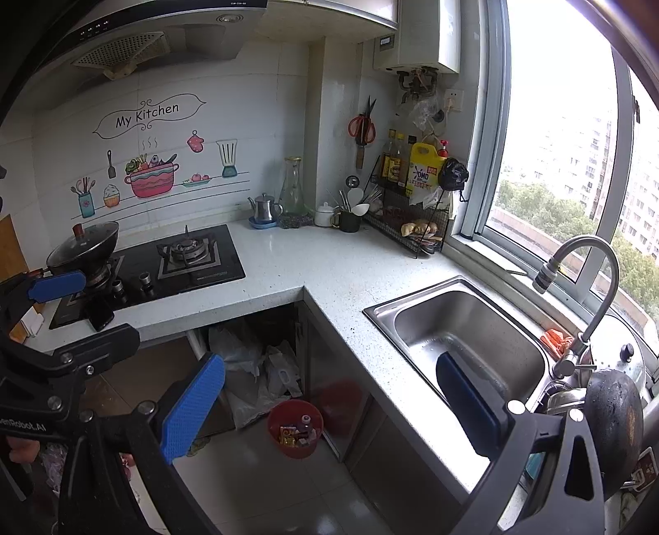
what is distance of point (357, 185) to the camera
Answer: About 94cm.
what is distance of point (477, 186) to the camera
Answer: About 70cm.
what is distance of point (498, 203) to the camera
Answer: About 70cm.
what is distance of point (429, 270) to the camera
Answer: About 75cm.
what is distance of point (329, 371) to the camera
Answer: About 64cm.
